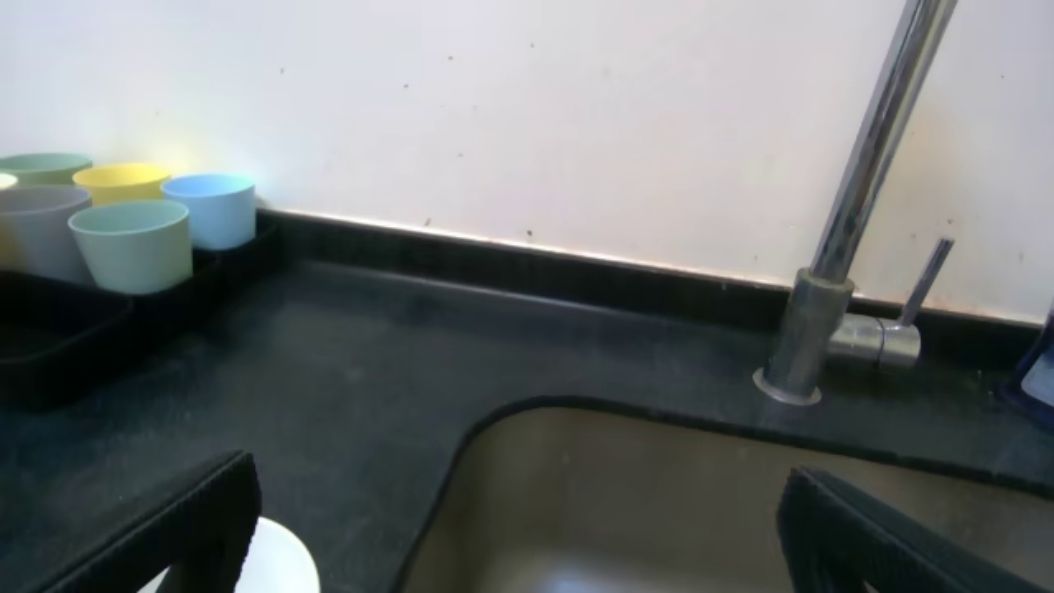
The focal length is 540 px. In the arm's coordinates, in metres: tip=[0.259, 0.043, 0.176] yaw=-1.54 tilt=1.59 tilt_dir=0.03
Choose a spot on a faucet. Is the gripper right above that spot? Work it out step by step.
Faucet: at (857, 216)
Going straight down, the gripper lands: below the image
Offset right in the image ≈ 0.208 m
Offset up in the image ≈ 0.258 m
Image right, in the arm's axes = (cos(yaw), sin(yaw)) = (cos(-1.54), sin(-1.54)) = (0.031, -1.000)
Image up, in the arm's axes = (-sin(yaw), cos(yaw)) = (1.000, 0.031)
Move = offset right × image right + offset up × image up = 0.208 × (0.031, -1.000) + 0.258 × (1.000, 0.031) = (0.264, -0.200) m
New position = tip + move = (0.259, 0.043) + (0.264, -0.200) = (0.523, -0.157) m
Distance to move = √(0.264² + (-0.200)²) = 0.331 m
Lined up (within 0.02 m)? 0.331 ≥ 0.02, so no
